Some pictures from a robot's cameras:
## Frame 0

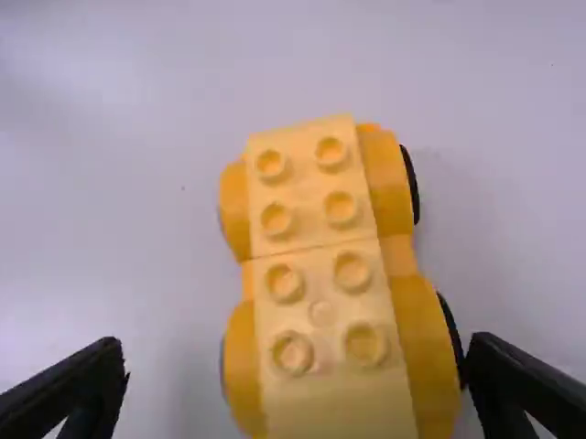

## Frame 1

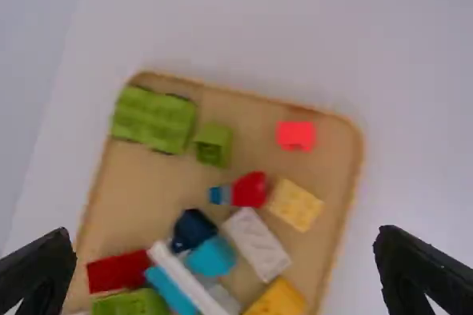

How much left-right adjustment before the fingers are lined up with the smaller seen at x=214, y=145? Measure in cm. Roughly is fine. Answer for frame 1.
1 centimeter to the left
